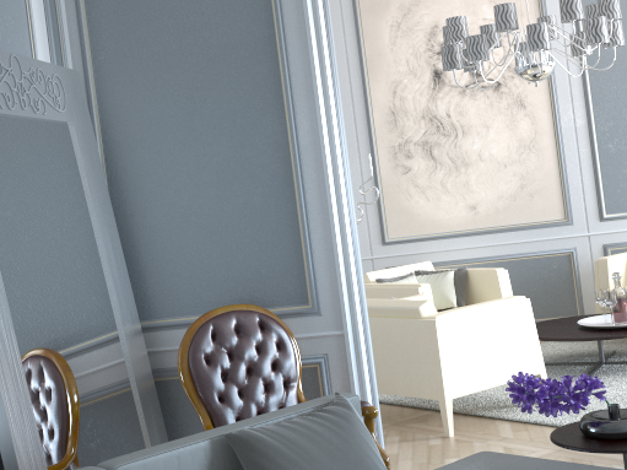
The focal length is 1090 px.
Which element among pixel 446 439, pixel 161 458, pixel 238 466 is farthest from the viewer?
pixel 446 439

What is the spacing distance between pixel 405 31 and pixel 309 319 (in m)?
3.97

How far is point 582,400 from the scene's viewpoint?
3.34 meters

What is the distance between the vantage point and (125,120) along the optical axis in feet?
14.0

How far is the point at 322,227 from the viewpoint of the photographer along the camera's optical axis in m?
4.20

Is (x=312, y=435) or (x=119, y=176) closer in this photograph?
(x=312, y=435)

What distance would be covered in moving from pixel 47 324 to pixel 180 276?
104 cm

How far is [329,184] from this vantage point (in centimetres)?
418

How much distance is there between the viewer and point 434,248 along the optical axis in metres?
7.79

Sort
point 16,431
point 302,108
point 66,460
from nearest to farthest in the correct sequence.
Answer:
point 16,431, point 66,460, point 302,108

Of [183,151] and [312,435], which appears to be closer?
[312,435]

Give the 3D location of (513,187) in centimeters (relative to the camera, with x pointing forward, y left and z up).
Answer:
(771, -137, 33)

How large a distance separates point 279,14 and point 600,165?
407cm

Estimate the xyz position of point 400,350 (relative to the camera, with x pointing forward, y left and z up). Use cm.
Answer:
(538, -42, -56)

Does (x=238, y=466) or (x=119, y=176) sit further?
(x=119, y=176)

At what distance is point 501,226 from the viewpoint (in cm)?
774

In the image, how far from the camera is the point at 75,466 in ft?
10.7

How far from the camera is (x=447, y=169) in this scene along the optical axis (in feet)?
25.4

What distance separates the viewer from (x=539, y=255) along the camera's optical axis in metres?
7.71

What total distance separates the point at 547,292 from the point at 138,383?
4347mm

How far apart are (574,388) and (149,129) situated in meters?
1.89

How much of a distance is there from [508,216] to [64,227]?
4640 mm

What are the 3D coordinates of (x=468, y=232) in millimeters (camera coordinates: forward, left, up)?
(7751, -1065, 20)
